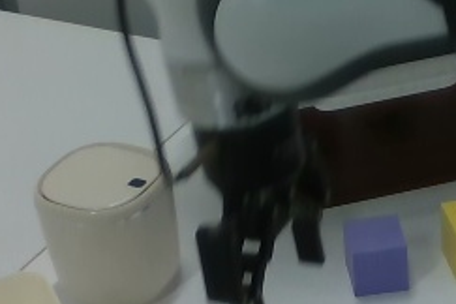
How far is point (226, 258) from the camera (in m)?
0.769
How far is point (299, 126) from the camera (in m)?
0.786
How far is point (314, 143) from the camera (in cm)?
85.5
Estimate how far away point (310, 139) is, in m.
0.853
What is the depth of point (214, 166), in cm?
77.8
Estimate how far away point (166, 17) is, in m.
0.728
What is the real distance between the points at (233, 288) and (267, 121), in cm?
11.6
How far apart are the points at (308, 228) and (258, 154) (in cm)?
13.2
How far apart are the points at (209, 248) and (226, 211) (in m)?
0.032
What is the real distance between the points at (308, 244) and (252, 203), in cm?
11.3
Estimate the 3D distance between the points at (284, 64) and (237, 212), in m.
0.207
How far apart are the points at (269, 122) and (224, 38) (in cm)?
16.2
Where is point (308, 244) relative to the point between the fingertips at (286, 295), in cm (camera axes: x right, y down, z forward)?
1.8, -3.6, 2.3
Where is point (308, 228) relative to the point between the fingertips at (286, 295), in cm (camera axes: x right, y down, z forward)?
1.7, -5.0, 1.4
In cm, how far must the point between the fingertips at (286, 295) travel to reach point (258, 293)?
6.6
